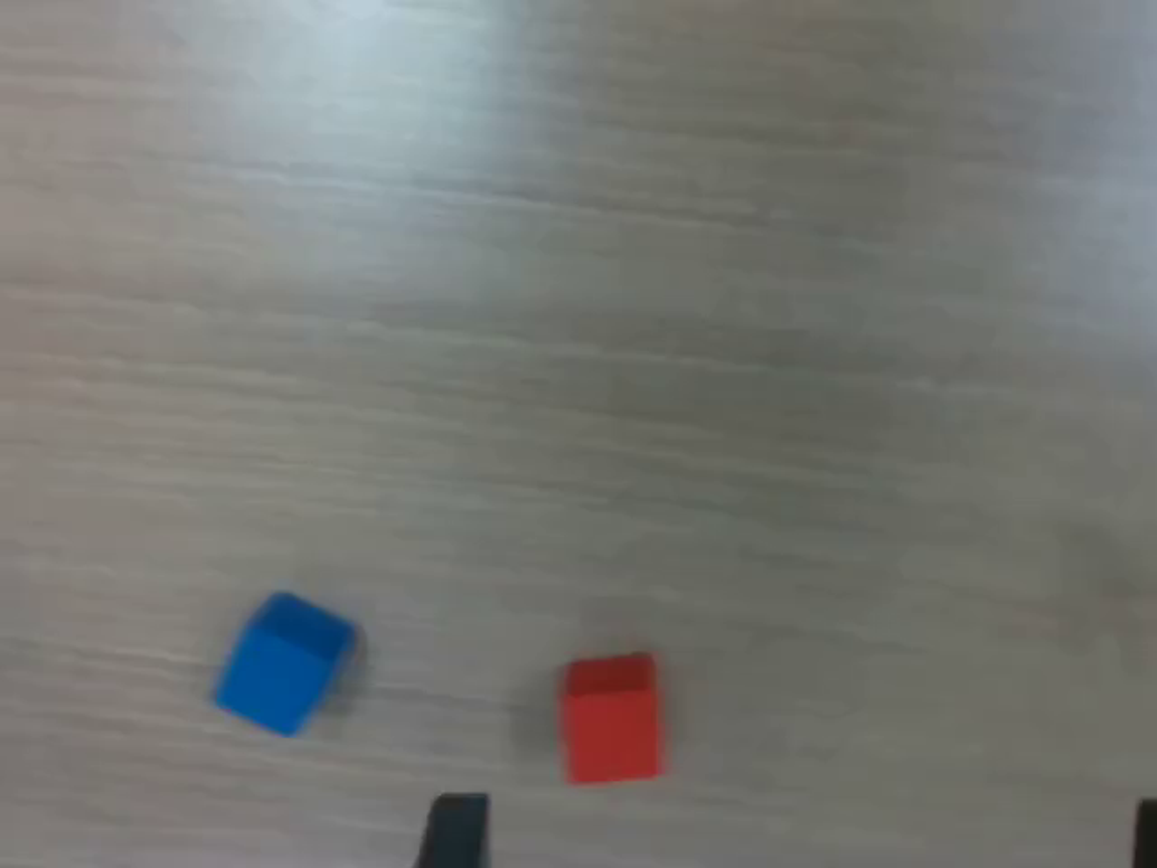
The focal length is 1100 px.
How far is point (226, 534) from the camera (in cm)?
31.5
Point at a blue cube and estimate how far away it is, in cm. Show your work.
Pixel: (291, 651)
Opposite edges: (257, 722), (313, 606)
Size in the image = √((313 - 257)² + (722 - 606)²) = 129 px
True size ≈ 3.4 cm
Depth = focal length · true size / size in the image = 1100 · 3.4 / 129 = 29.0 cm
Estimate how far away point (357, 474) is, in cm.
31.0
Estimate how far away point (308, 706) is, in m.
0.294
